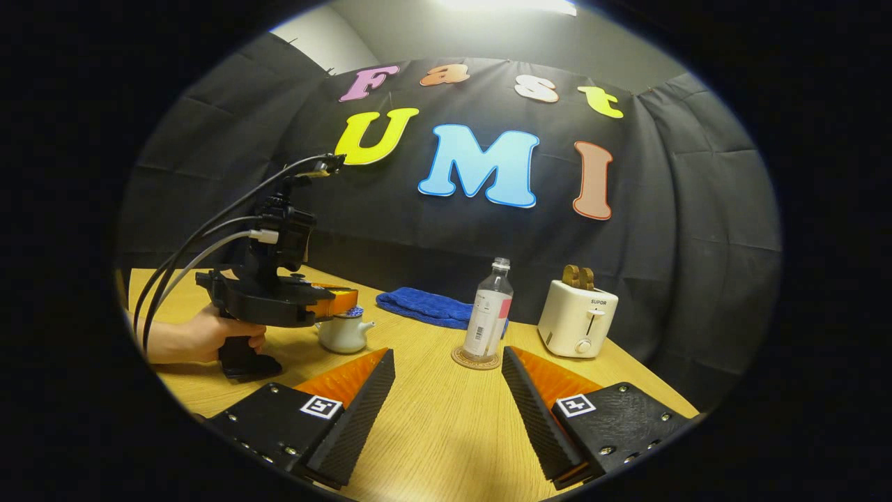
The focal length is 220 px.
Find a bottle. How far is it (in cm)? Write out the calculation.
Position in the image: (493, 297)
Edges: (473, 305), (507, 314)
Apparent size = √((507 − 473)² + (314 − 305)²) = 35 px
Actual size ≈ 5.4 cm
Depth = focal length × actual size ÷ apparent size = 220 × 5.4 ÷ 35 = 33.9 cm
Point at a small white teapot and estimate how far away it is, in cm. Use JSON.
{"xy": [342, 332], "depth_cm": 26.5}
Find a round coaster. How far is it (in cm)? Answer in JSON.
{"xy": [460, 358], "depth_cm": 33.0}
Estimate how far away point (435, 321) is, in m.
0.479
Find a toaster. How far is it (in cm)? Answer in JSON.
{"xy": [577, 312], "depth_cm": 35.2}
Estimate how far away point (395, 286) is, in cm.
67.1
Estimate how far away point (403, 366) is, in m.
0.282
